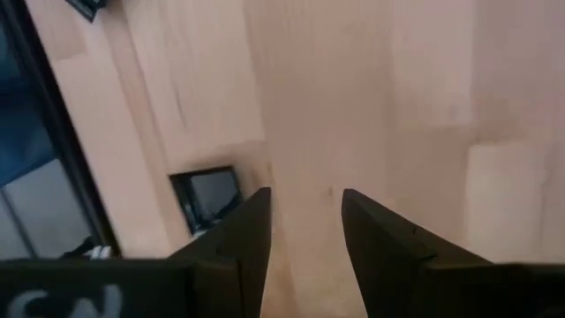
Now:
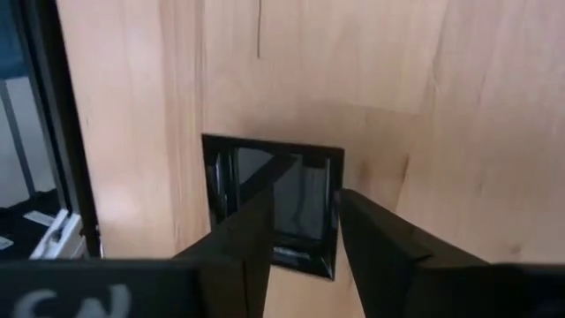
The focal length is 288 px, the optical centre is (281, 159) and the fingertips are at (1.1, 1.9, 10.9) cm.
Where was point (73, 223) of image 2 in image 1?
[106, 251]
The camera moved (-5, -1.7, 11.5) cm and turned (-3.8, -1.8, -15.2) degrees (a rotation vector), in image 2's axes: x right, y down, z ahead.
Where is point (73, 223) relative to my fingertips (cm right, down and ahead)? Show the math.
Match in image 1: (106, 251)
Lens distortion: small
Corrected for the turn = (106, 251) rotated by (3.8, 1.8, 15.2) degrees = (105, 183)
Disparity in y = 183 - 223 = -40 px
Pixels from centre = 183 - 159 = 24 px
Depth = (focal length * move down - pixels from centre * move ahead) / disparity = (288 * (-1.7) - 24 * 11.5) / (-40) = (-489.6 - 276) / (-40) = -765.6 / (-40) = 19.1 cm
Right of the camera ≈ -14.0 cm
Down from the camera ≈ 4.3 cm
Offset = (right, down, depth) - fingertips = (-14.0, 4.3, 19.1) - (1.1, 1.9, 10.9) = (-15.1, 2.4, 8.2) cm
Between the fingers? no
